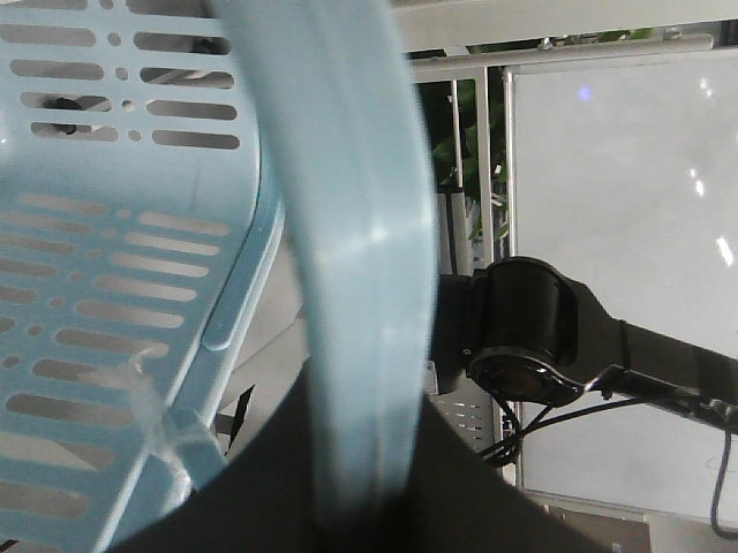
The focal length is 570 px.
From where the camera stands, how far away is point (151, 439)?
0.723ft

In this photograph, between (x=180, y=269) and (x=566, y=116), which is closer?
(x=180, y=269)

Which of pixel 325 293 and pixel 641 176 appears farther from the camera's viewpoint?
pixel 641 176

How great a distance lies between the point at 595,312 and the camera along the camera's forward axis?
39.1 centimetres

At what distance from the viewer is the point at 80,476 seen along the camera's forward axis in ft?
0.686

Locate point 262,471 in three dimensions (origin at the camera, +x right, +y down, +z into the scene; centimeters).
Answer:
(-1.1, 2.7, 7.2)

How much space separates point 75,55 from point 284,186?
0.910ft

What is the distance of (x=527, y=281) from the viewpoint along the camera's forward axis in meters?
0.384

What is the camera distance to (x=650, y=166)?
102.5 cm

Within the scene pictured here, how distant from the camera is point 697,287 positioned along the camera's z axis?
1102 millimetres

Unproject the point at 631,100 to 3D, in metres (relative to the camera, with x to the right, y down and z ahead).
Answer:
(0.476, -0.261, 0.987)

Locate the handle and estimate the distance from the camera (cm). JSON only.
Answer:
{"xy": [359, 230], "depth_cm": 6.0}

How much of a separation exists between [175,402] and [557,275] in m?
0.273

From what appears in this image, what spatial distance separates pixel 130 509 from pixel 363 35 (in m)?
0.204

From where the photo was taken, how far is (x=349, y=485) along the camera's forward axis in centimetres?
7.3

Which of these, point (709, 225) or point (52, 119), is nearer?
point (52, 119)

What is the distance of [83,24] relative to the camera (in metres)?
0.279

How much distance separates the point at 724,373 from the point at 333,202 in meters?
0.431
